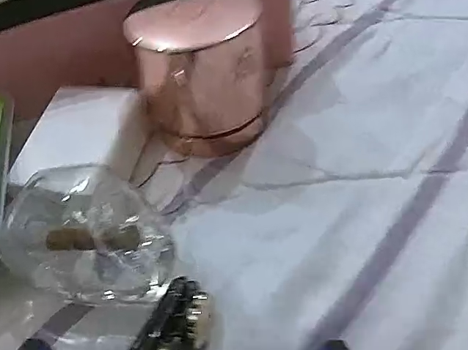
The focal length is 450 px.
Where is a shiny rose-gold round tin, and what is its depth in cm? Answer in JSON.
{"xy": [199, 75], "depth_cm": 13.8}
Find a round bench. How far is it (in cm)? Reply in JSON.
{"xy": [447, 185], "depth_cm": 13.8}
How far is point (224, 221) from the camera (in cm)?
14.8
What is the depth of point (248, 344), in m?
0.124
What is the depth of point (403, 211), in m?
0.136
